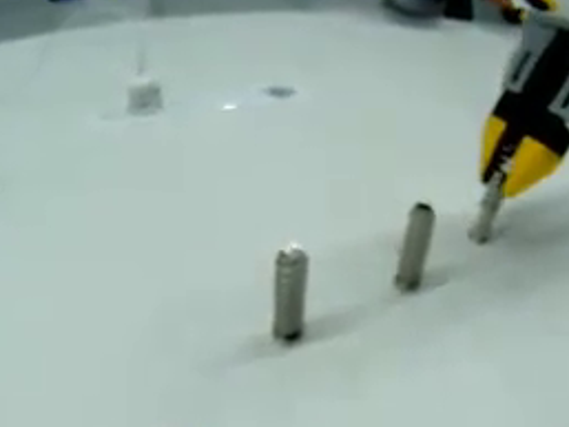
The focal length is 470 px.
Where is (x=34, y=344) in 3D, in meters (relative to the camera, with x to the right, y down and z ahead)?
(-0.144, 0.070, 0.231)

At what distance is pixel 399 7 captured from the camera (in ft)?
3.528

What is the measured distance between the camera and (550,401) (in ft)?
0.675

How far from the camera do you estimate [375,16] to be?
1.155 metres

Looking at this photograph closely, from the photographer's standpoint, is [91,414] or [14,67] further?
[14,67]

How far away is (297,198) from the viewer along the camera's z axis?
1.202ft

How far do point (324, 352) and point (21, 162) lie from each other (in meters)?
0.344

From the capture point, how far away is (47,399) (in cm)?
20.3

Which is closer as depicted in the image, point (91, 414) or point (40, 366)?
point (91, 414)

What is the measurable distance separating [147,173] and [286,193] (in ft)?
0.400

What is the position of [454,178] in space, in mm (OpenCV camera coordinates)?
(155, -33, 409)

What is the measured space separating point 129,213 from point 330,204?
0.505ft

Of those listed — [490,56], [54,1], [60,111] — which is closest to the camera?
[60,111]

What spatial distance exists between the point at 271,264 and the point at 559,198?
288 millimetres

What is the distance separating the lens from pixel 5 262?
0.933 feet

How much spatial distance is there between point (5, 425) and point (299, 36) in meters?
0.825

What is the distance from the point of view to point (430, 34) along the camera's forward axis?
3.344ft

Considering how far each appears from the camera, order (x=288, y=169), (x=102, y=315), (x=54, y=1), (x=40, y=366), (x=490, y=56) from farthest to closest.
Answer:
(x=54, y=1) > (x=490, y=56) > (x=288, y=169) > (x=102, y=315) > (x=40, y=366)

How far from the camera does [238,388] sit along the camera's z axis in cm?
21.9

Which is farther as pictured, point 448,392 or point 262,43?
point 262,43

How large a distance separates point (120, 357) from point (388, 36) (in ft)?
2.916

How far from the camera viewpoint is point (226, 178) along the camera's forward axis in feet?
1.267

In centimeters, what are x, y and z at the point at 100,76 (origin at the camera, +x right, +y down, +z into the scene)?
(-26.8, -19.3, 61.7)
